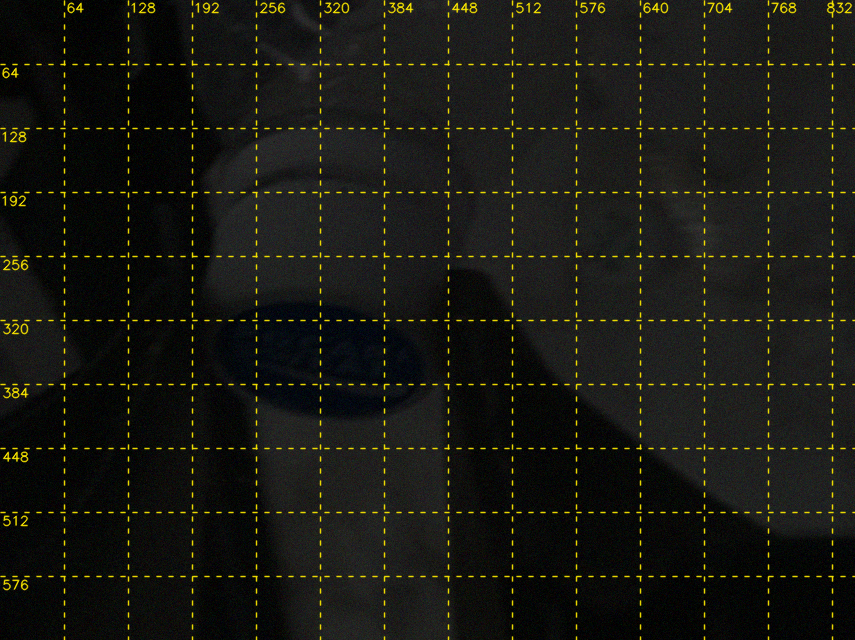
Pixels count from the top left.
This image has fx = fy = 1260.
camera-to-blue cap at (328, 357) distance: 14.0 centimeters.
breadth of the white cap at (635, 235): 3.0 centimeters.
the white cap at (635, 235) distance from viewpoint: 41.8 centimeters.
